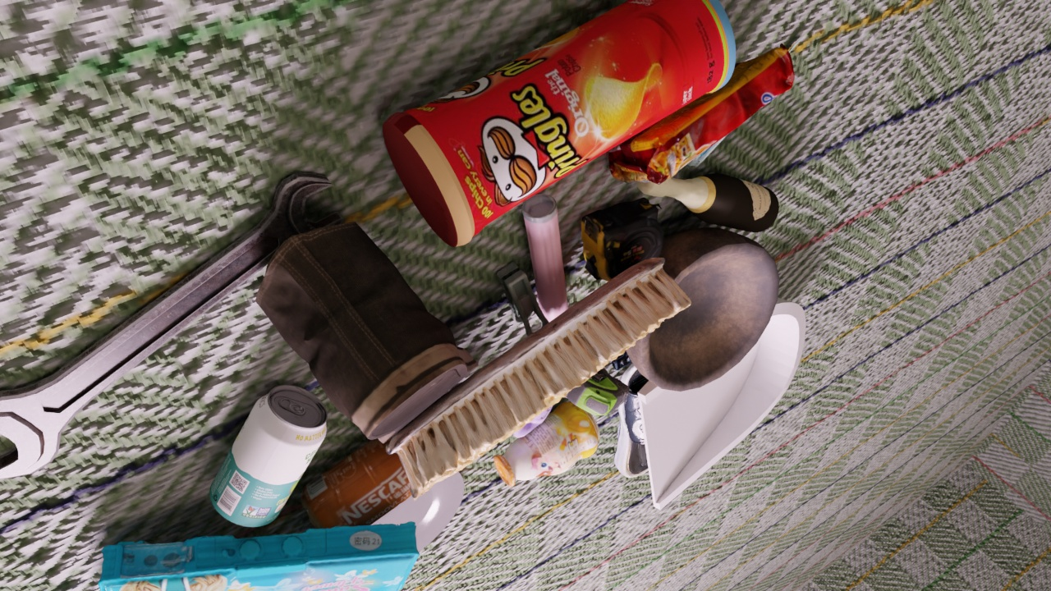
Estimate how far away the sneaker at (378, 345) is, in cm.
51.9
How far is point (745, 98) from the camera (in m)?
0.632
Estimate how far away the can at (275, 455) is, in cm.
55.3
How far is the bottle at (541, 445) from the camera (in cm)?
77.8
